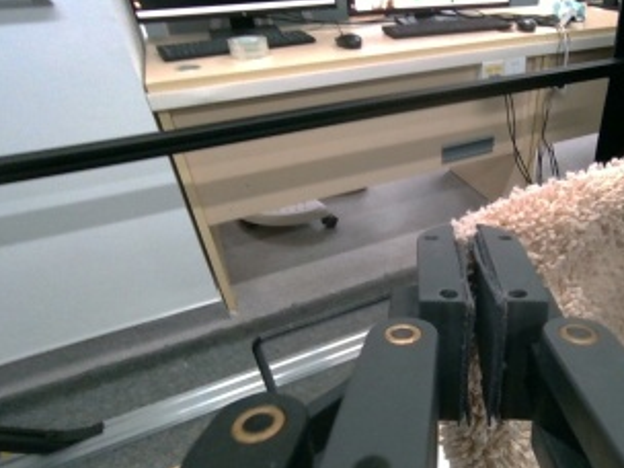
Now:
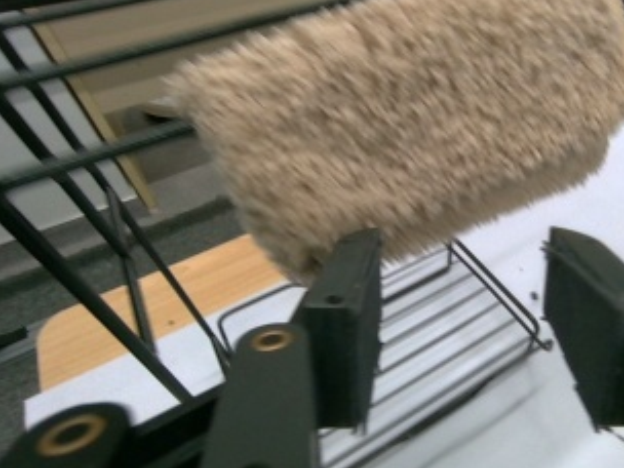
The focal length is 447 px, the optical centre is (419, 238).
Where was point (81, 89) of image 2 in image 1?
[196, 205]
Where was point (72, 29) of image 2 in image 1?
[200, 157]
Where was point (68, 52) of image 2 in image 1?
[194, 176]
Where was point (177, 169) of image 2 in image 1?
[259, 273]
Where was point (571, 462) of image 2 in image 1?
out of view
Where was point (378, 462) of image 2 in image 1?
out of view
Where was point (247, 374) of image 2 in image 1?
on the gripper
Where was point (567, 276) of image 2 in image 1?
on the gripper
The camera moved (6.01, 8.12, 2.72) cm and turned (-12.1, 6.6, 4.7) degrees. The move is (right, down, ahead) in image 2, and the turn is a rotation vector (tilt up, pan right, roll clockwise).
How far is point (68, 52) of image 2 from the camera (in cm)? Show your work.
Match in image 1: (194, 176)
Lens distortion: small
With the camera's turn undone = (194, 176) rotated by (12.1, -6.6, -4.7) degrees = (102, 91)
Shift in y = 91 - 52 = 39 px
Pixels from centre = 91 - 238 = -147 px
Depth = (focal length · move down - pixels from centre · move ahead) / shift = (447 · 8.12 - (-147) · 2.72) / 39 = (3629.64 - (-399.84)) / 39 = 4029.48 / 39 = 103.3 cm
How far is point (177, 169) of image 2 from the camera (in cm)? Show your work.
Match in image 1: (259, 273)
Lens distortion: small
With the camera's turn undone = (259, 273) rotated by (12.1, -6.6, -4.7) degrees = (197, 194)
Shift in y = 194 - 169 = 25 px
Pixels from centre = 194 - 238 = -44 px
Depth = (focal length · move down - pixels from centre · move ahead) / shift = (447 · 8.12 - (-44) · 2.72) / 25 = (3629.64 - (-119.68)) / 25 = 3749.32 / 25 = 150.0 cm
